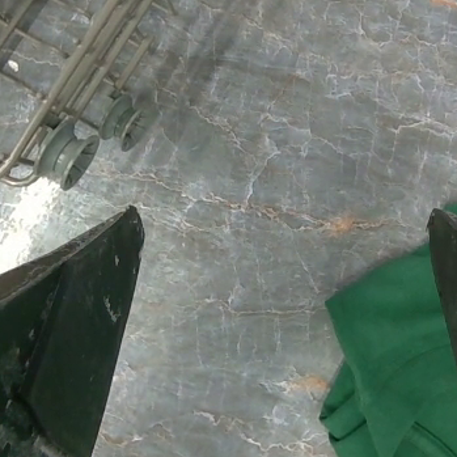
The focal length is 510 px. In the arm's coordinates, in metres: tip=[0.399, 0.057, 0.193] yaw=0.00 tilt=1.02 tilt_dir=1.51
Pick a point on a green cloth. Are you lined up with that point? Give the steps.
Green cloth: at (405, 345)
Spot straight below the gripper: (258, 232)
Offset right in the image ~ 0.086 m
Offset up in the image ~ -0.067 m
Image right, in the arm's axes = (cos(yaw), sin(yaw)) = (cos(0.00), sin(0.00)) = (1.000, 0.000)
Image up, in the arm's axes = (-sin(yaw), cos(yaw)) = (0.000, 1.000)
Move = offset right * image right + offset up * image up = 0.086 * (1.000, 0.000) + (-0.067) * (0.000, 1.000) = (0.086, -0.067) m
New position = tip + move = (0.399, 0.057) + (0.086, -0.067) = (0.485, -0.010) m
Distance to move = sqrt(0.086**2 + (-0.067)**2) = 0.109 m
Lined up (within 0.02 m)? 0.109 >= 0.02, so no
